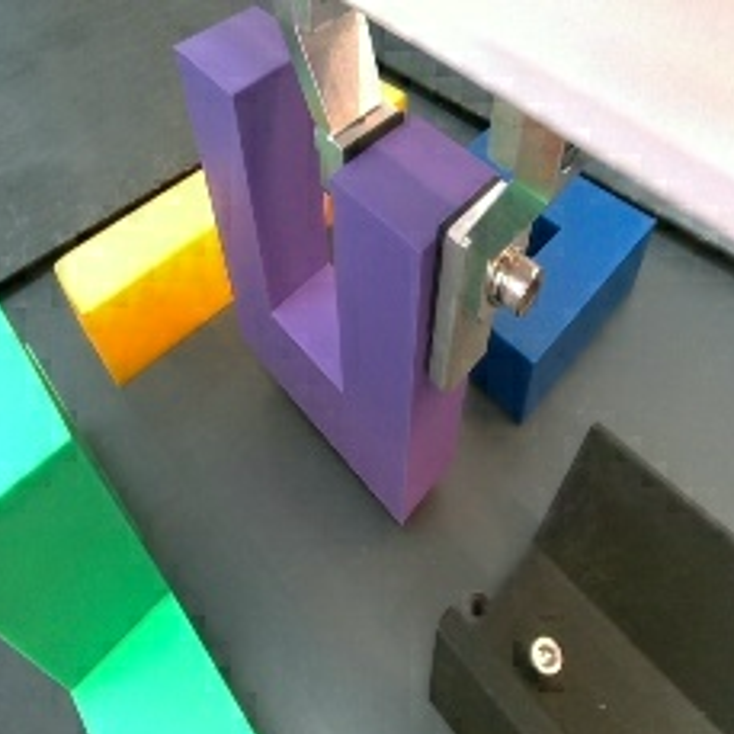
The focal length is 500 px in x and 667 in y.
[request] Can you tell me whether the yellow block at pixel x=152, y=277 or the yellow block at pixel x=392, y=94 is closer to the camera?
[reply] the yellow block at pixel x=152, y=277
